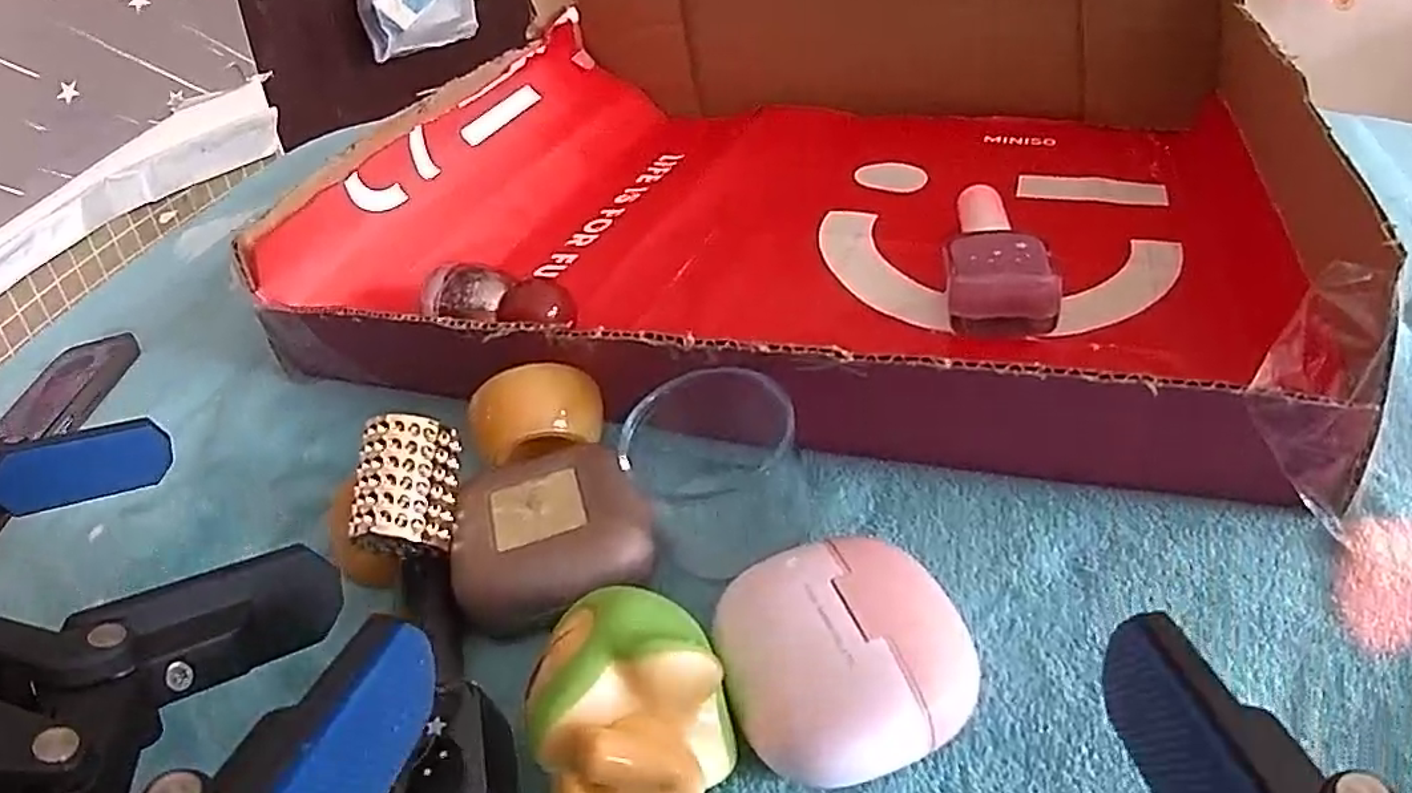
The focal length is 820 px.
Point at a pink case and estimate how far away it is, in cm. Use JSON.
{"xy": [851, 675], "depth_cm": 13.3}
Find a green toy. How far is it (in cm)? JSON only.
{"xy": [632, 708], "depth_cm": 12.6}
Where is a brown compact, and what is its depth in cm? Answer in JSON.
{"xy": [552, 529], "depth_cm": 17.9}
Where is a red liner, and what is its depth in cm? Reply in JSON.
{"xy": [765, 210], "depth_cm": 32.9}
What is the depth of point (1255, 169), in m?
0.259
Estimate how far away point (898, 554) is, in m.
0.158
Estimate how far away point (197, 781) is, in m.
0.063
